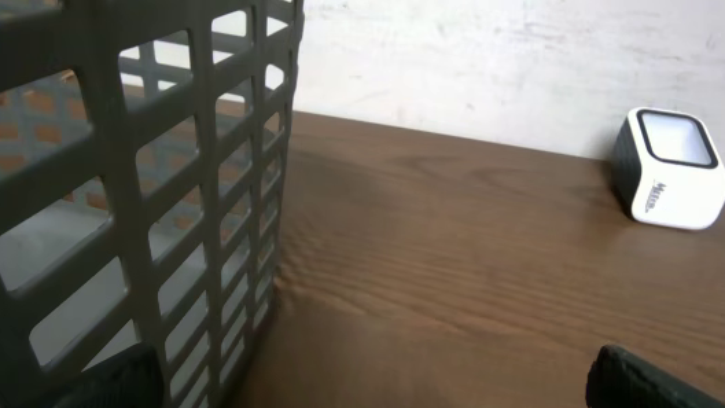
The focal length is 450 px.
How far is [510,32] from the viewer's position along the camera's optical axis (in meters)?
0.53

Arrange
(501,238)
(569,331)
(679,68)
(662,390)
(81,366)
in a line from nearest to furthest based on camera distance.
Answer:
(662,390), (81,366), (569,331), (501,238), (679,68)

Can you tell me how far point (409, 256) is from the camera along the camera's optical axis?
1.283ft

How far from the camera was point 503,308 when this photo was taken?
34.6cm

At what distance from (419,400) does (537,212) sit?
0.887 feet

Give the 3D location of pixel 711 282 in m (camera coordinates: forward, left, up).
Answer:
(0.393, -0.318, -0.071)

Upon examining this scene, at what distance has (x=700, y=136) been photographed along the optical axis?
0.47 meters

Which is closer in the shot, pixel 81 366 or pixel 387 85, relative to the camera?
pixel 81 366

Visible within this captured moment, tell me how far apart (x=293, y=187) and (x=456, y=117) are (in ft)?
0.85

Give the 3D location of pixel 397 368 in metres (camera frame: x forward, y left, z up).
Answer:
(0.293, -0.023, -0.109)

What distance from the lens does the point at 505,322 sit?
0.33 metres

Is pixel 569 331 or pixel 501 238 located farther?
pixel 501 238

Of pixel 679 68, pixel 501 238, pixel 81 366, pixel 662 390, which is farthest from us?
pixel 679 68

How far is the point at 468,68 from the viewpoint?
56.5 centimetres

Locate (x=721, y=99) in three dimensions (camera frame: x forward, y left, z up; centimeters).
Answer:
(52.4, -43.2, 12.6)

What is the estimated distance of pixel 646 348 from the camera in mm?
323

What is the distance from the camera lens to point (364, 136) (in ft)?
1.92

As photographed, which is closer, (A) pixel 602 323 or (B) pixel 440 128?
(A) pixel 602 323

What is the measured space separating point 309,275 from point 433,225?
0.14 metres

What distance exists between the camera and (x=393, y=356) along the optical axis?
0.988 ft

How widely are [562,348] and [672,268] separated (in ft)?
0.57

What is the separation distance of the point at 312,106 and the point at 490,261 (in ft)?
1.17

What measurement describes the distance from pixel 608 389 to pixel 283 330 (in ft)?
0.84
